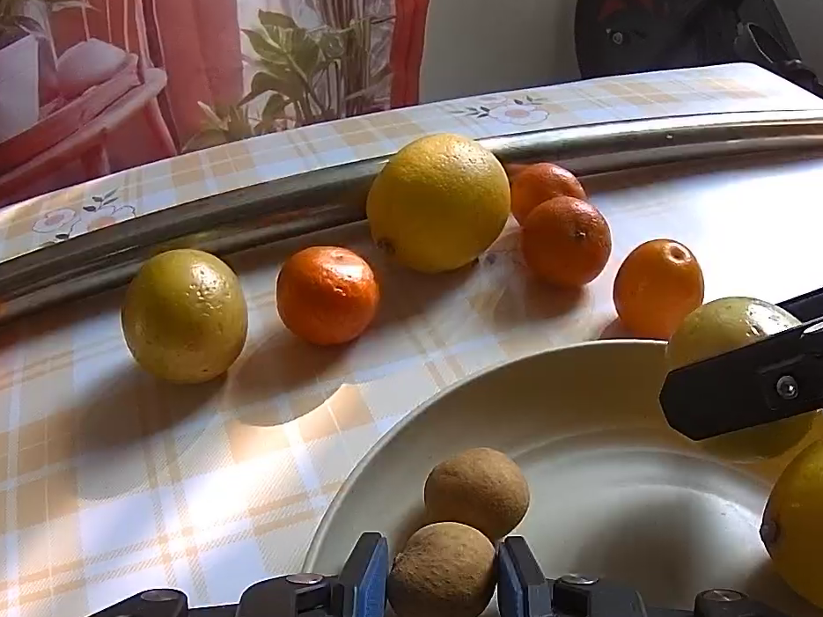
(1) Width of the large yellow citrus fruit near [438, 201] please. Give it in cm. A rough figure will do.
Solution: Roughly 5 centimetres.
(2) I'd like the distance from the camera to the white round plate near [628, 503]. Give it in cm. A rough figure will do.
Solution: Roughly 19 centimetres.
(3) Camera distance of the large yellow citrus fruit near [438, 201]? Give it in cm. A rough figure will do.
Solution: Roughly 25 centimetres.
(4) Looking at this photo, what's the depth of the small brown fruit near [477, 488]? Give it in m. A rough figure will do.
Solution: Roughly 0.17 metres.
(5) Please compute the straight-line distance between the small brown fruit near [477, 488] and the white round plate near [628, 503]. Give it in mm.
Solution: Roughly 57 millimetres.
